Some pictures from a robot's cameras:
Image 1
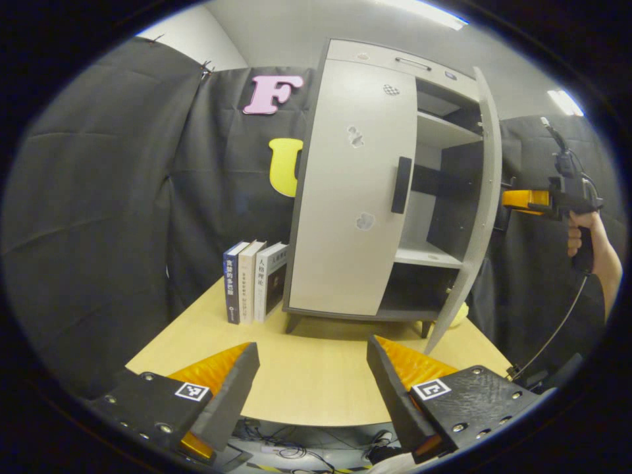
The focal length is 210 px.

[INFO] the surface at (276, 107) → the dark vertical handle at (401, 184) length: 79.4 centimetres
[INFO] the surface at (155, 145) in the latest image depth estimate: 65.5 centimetres
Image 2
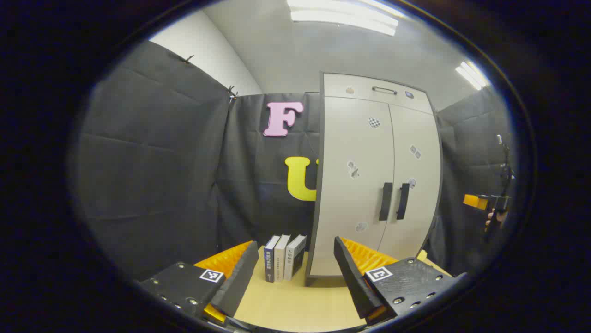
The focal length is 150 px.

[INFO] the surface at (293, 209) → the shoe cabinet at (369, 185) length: 61.4 centimetres
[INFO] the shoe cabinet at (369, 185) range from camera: 41.2 centimetres
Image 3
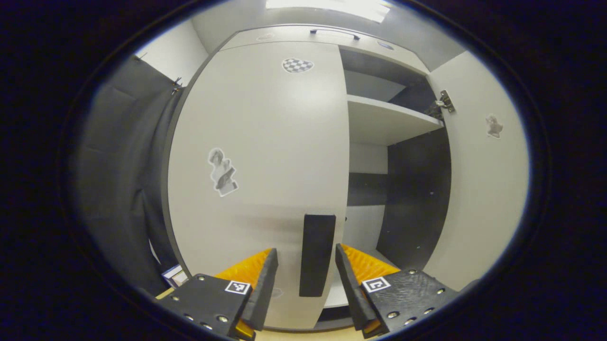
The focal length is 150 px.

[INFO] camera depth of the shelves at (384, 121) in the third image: 24.1 centimetres
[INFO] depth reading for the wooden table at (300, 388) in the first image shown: 36.7 centimetres
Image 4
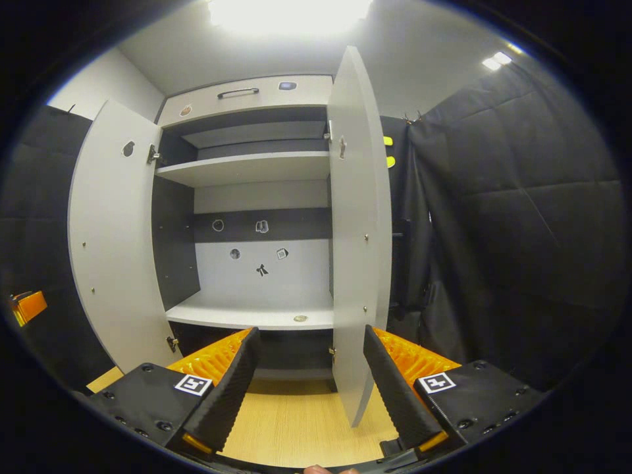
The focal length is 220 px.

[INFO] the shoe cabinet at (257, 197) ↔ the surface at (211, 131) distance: 32.0 centimetres
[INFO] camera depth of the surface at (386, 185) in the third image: 47.1 centimetres
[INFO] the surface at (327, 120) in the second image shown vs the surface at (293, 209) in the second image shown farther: the surface at (293, 209) in the second image shown
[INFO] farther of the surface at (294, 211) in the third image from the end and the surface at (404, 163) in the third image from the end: the surface at (294, 211) in the third image from the end
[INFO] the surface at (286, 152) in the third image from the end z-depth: 96.5 centimetres
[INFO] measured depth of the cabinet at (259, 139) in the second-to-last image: 16.9 centimetres
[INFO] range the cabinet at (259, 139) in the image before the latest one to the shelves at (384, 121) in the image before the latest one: 22.6 centimetres
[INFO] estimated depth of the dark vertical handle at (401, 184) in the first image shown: 41.1 centimetres
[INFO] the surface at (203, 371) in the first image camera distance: 8.5 centimetres
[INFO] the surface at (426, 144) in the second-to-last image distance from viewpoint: 27.1 centimetres
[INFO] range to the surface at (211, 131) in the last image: 50.3 centimetres
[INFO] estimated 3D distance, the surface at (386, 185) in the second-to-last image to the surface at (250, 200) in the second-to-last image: 47.0 centimetres
